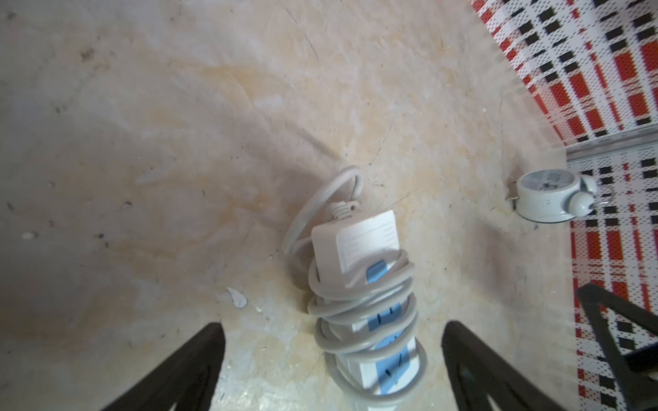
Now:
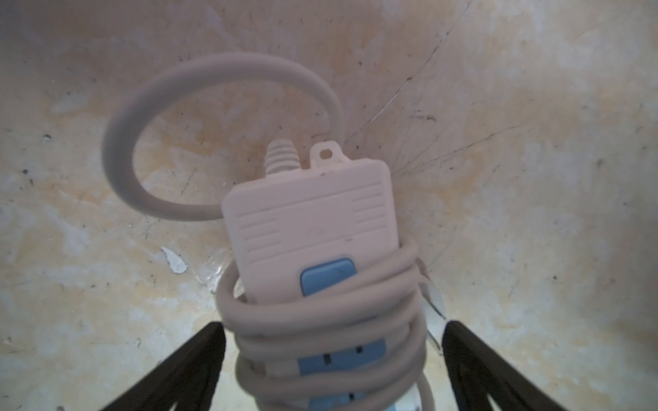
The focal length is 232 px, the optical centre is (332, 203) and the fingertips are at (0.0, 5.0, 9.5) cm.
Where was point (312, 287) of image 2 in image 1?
[371, 277]
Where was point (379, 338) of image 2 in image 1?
[398, 304]
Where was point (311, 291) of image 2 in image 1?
[371, 279]
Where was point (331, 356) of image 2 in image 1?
[380, 316]
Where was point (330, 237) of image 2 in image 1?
[377, 250]
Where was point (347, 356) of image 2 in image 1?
[386, 315]
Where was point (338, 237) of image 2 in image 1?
[380, 249]
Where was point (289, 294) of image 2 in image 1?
[362, 282]
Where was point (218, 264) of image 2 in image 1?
[270, 295]
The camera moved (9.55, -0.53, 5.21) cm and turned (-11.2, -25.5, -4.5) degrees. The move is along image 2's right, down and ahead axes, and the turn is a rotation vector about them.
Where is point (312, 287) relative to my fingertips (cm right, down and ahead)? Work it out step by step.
Match in image 1: (371, 277)
Lens distortion: small
Corrected for the turn = (371, 277) rotated by (11.2, 25.5, 4.5) degrees = (484, 246)
Parallax in x = 484 - 312 = 172 px
Pixels from centre = 484 - 332 = 152 px
Depth = (focal length * move right - pixels from centre * move ahead) / parallax = (232 * 9.55 - 152 * 5.21) / 172 = (2215.6 - 791.92) / 172 = 1423.68 / 172 = 8.3 cm
Right of the camera ≈ -0.7 cm
Down from the camera ≈ 2.8 cm
Offset = (right, down, depth) - fingertips = (-0.7, 2.8, 8.3) - (0.0, 5.0, 9.5) = (-0.7, -2.2, -1.2) cm
Would closing now pinch that exact spot? no
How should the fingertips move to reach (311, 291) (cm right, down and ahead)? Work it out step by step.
Match in image 1: (371, 279)
Lens distortion: small
Corrected for the turn = (371, 279) rotated by (11.2, 25.5, 4.5) degrees = (484, 248)
Parallax in x = 484 - 311 = 173 px
Pixels from centre = 484 - 332 = 152 px
Depth = (focal length * move right - pixels from centre * move ahead) / parallax = (232 * 9.55 - 152 * 5.21) / 173 = (2215.6 - 791.92) / 173 = 1423.68 / 173 = 8.2 cm
Right of the camera = (x - centre x) * depth / focal length = (311 - 332) * 8.2 / 232 = -0.7 cm
Down from the camera = (y - centre y) * depth / focal length = (291 - 203) * 8.2 / 232 = 3.1 cm
Offset = (right, down, depth) - fingertips = (-0.7, 3.1, 8.2) - (0.0, 5.0, 9.5) = (-0.7, -1.9, -1.3) cm
Would closing now pinch that exact spot? no
